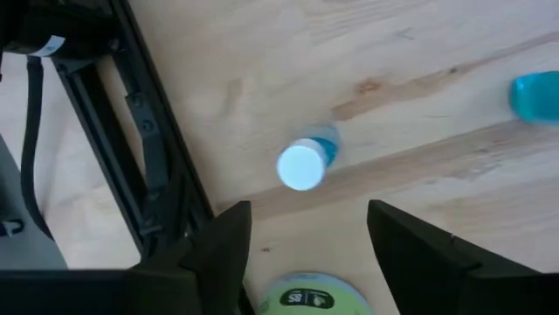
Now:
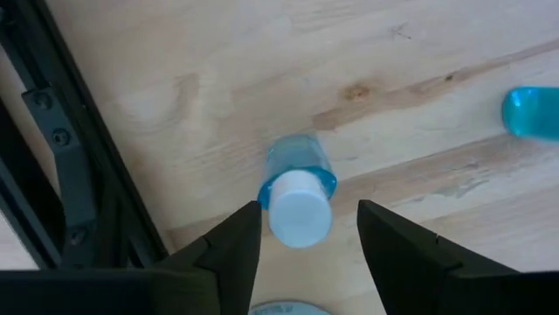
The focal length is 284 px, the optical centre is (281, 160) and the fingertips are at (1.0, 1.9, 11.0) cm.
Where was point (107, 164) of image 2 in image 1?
[176, 147]
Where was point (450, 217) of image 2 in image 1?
[464, 200]
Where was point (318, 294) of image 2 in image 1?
[339, 266]
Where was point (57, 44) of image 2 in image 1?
[148, 62]
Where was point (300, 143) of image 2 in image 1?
[319, 129]
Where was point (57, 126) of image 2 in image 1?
[145, 118]
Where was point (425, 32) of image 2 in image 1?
[427, 33]
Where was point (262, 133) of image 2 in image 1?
[290, 124]
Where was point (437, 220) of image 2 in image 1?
[452, 203]
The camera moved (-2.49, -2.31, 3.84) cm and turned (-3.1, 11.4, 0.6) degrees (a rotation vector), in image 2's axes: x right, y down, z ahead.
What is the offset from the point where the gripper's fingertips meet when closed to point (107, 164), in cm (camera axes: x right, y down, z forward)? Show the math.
In image 1: (176, 147)
Lens distortion: small
Without the rotation = (176, 147) rotated by (3.1, -11.4, -0.6) degrees = (105, 131)
Disparity in y = 131 - 164 = -33 px
Pixels from centre = 131 - 160 = -29 px
Depth = (focal length × move down - pixels from centre × move ahead) / disparity = (284 × (-2.31) - (-29) × 3.84) / (-33) = (-656.04 - (-111.36)) / (-33) = -544.68 / (-33) = 16.5 cm
Right of the camera = (x - centre x) × depth / focal length = (107 - 281) × 16.5 / 284 = -10.1 cm
Down from the camera = (y - centre y) × depth / focal length = (164 - 160) × 16.5 / 284 = 0.2 cm
From the fingertips = (right, down, depth) - fingertips = (-10.1, 0.2, 16.5) - (1.0, 1.9, 11.0) = (-11.1, -1.7, 5.5) cm
Between the fingers? no
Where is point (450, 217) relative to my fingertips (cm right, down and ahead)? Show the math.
In image 1: (464, 200)
Lens distortion: small
Without the rotation = (464, 200) rotated by (3.1, -11.4, -0.6) degrees = (392, 180)
Disparity in x = 392 - 450 = -58 px
Pixels from centre = 392 - 281 = 111 px
Depth = (focal length × move right - pixels from centre × move ahead) / disparity = (284 × (-2.49) - 111 × 3.84) / (-58) = (-707.16 - 426.24) / (-58) = -1133.4 / (-58) = 19.5 cm
Right of the camera = (x - centre x) × depth / focal length = (450 - 281) × 19.5 / 284 = 11.6 cm
Down from the camera = (y - centre y) × depth / focal length = (217 - 160) × 19.5 / 284 = 3.9 cm
From the fingertips = (right, down, depth) - fingertips = (11.6, 3.9, 19.5) - (1.0, 1.9, 11.0) = (10.6, 2.0, 8.5) cm
Between the fingers? no
